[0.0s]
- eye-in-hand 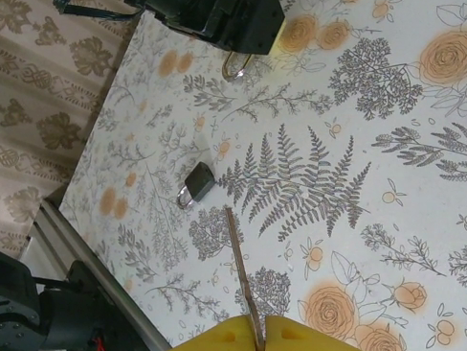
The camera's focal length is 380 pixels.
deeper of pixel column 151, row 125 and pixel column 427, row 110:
pixel column 151, row 125
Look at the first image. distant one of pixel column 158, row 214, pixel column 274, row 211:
pixel column 158, row 214
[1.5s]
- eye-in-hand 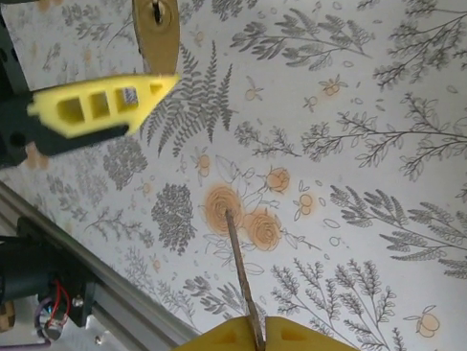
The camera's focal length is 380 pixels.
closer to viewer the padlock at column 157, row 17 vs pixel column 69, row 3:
the padlock at column 157, row 17
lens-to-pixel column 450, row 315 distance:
18.7 cm
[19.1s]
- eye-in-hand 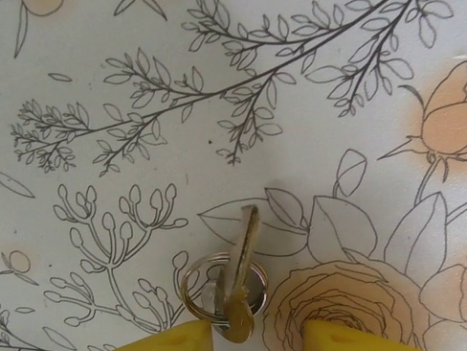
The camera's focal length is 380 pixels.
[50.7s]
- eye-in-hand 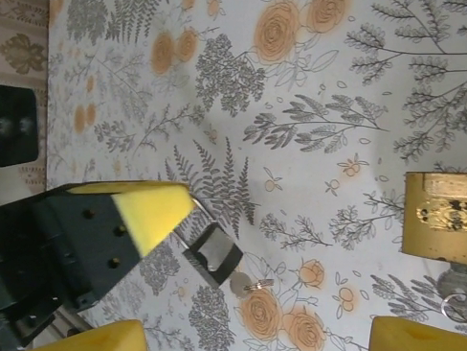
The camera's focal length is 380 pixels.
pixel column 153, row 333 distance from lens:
36.9 cm
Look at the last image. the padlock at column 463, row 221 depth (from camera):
15.0 cm
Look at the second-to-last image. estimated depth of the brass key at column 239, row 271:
8.8 cm
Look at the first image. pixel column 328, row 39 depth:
32.9 cm
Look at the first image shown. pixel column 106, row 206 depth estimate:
51.3 cm
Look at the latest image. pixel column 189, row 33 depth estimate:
33.3 cm
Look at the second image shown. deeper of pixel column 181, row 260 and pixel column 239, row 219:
pixel column 181, row 260
